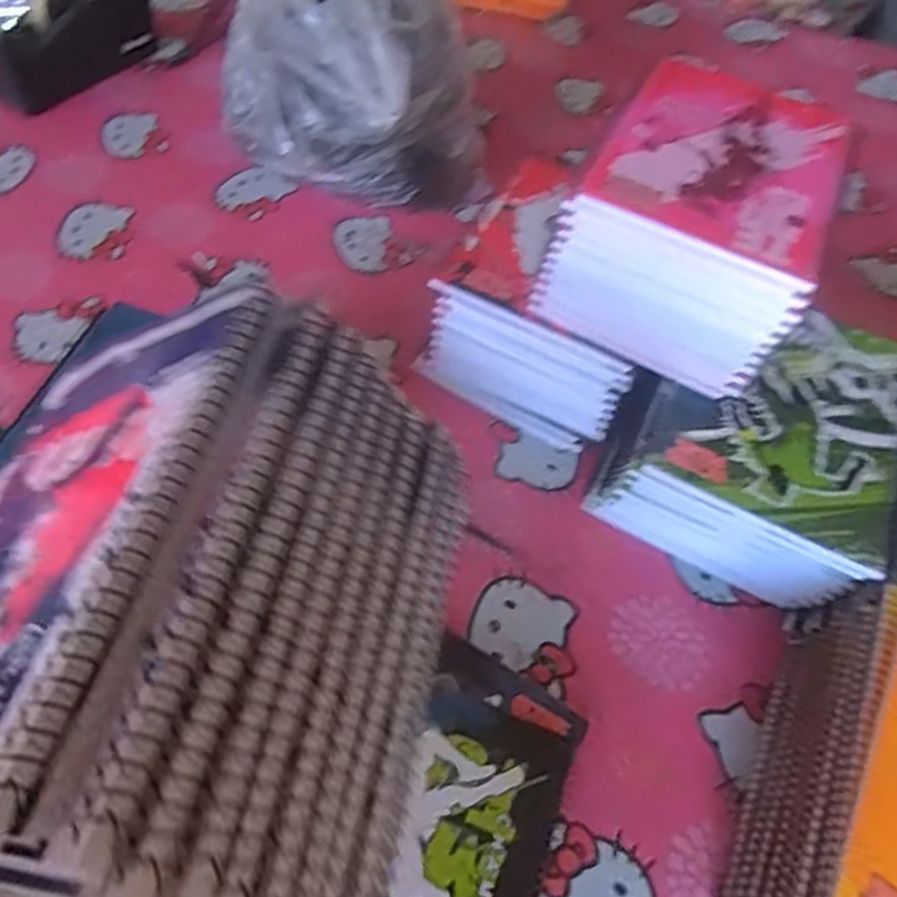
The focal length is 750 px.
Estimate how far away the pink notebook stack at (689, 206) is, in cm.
55.3
